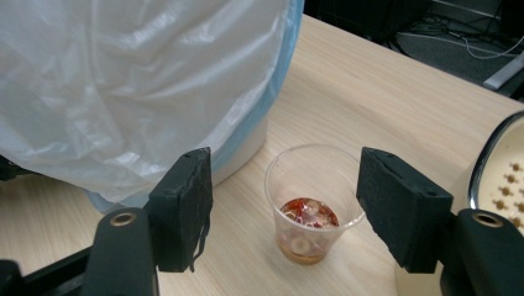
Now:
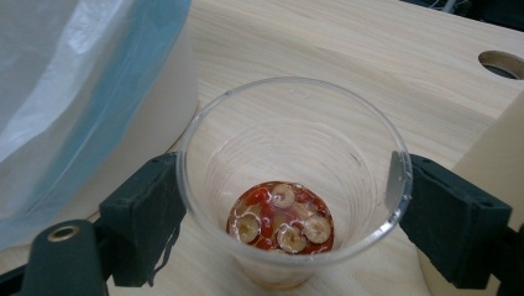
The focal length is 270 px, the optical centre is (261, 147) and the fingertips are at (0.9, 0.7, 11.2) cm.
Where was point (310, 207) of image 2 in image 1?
[327, 218]
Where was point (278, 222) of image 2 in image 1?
[306, 221]
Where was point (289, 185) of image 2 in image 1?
[317, 202]
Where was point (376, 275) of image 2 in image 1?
[363, 270]
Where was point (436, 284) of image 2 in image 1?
[404, 285]
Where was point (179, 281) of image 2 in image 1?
[242, 247]
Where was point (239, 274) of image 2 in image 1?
[277, 250]
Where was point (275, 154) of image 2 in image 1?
[311, 182]
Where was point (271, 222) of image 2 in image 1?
[302, 221]
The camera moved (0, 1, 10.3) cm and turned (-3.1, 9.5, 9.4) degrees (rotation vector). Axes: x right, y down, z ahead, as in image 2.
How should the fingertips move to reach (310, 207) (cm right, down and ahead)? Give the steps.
Match in image 1: (327, 218)
Lens distortion: small
Without the rotation = (327, 218) rotated by (3.1, -9.5, -9.4) degrees = (290, 193)
Parallax in x = 290 - 310 = -20 px
Pixels from centre = 290 - 261 = 29 px
Depth = (focal length · move right - pixels from centre · move ahead) / parallax = (270 · 0 - 29 · 10.3) / (-20) = (0 - 298.7) / (-20) = -298.7 / (-20) = 14.9 cm
Right of the camera = (x - centre x) · depth / focal length = (310 - 261) · 14.9 / 270 = 2.7 cm
Down from the camera = (y - centre y) · depth / focal length = (207 - 147) · 14.9 / 270 = 3.3 cm
From the fingertips = (right, down, depth) - fingertips = (2.7, 3.3, 14.9) - (0.9, 0.7, 11.2) = (1.8, 2.6, 3.7) cm
Is that point where the fingertips would close? no
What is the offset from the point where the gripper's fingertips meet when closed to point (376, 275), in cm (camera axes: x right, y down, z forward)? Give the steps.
Match in image 1: (363, 270)
Lens distortion: small
Without the rotation = (363, 270) rotated by (3.1, -9.5, -9.4) degrees = (329, 234)
Parallax in x = 329 - 376 = -47 px
Pixels from centre = 329 - 261 = 68 px
Depth = (focal length · move right - pixels from centre · move ahead) / parallax = (270 · 0 - 68 · 10.3) / (-47) = (0 - 700.4) / (-47) = -700.4 / (-47) = 14.9 cm
Right of the camera = (x - centre x) · depth / focal length = (376 - 261) · 14.9 / 270 = 6.3 cm
Down from the camera = (y - centre y) · depth / focal length = (275 - 147) · 14.9 / 270 = 7.1 cm
From the fingertips = (right, down, depth) - fingertips = (6.3, 7.1, 14.9) - (0.9, 0.7, 11.2) = (5.4, 6.4, 3.7) cm
Is that point where the fingertips would close? no
